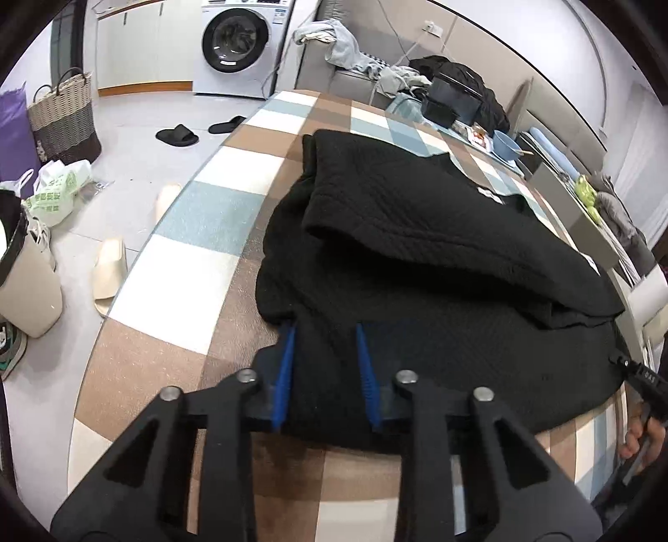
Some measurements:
(1) Could you estimate how far the surface at (298, 319) is from the camera, in mm? Roughly is fine.
Solution: 123 mm
(2) Locate the black textured garment and estimate the distance from the camera (mm). Don't guess: give "missing" if it isn't shown.
Solution: (418, 259), 132 mm
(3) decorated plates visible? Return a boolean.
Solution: false
(4) how far the checkered tablecloth @ (201, 267) from the surface at (228, 55)
Answer in mm. Roughly is fine. Don't guess: give "missing" if it isn't shown.
Solution: 1889 mm
